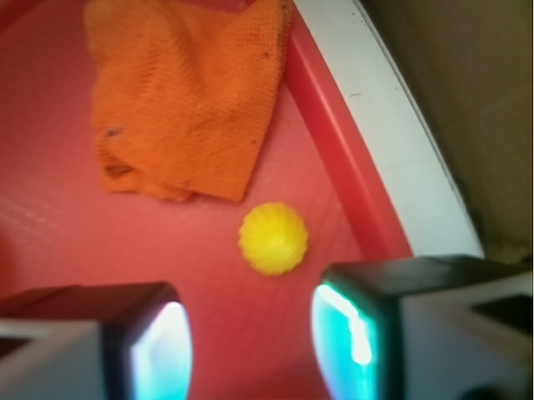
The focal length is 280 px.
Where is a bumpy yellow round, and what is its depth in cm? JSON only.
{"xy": [274, 238], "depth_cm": 12.2}
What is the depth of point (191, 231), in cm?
13.8
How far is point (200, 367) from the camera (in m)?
0.134
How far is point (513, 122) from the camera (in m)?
0.107
